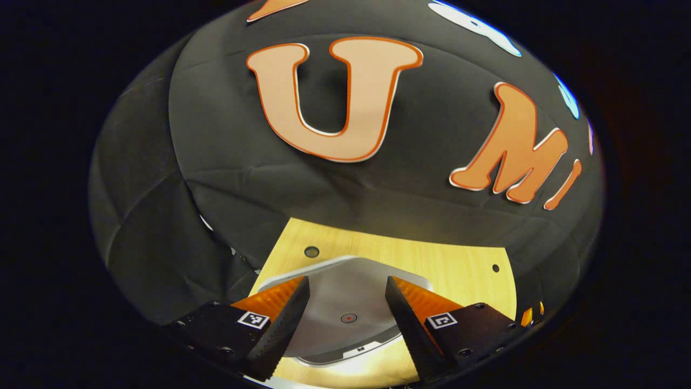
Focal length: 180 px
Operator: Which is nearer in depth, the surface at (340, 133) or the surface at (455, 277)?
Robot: surface at (340, 133)
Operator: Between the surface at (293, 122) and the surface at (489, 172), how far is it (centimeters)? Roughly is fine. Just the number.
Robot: 46
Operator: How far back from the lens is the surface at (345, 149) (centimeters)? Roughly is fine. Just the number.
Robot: 35
